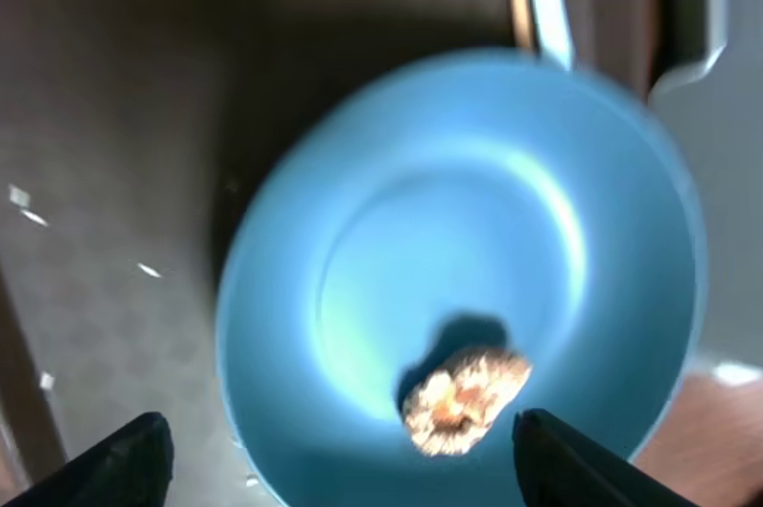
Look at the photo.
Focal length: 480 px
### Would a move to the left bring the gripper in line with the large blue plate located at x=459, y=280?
no

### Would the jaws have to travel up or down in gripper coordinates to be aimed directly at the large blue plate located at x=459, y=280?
down

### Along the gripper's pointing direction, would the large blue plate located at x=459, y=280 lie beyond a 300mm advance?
no

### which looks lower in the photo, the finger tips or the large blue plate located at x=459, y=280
the finger tips

